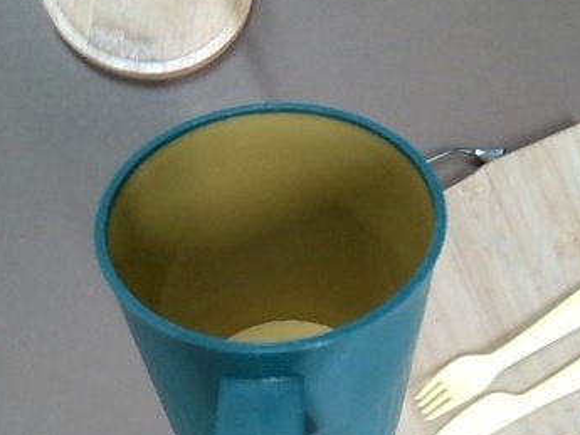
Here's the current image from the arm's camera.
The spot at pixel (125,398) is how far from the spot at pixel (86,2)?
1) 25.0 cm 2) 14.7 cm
1

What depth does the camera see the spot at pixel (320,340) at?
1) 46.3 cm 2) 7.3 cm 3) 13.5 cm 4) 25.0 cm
3

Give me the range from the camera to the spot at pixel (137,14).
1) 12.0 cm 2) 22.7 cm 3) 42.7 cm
3

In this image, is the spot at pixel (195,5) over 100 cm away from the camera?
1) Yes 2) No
2

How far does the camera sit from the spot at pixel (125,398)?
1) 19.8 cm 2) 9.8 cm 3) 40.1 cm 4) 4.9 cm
3

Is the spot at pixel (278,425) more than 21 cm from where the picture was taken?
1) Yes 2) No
2

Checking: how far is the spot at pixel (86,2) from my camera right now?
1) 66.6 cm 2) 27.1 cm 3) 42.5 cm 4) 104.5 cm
3

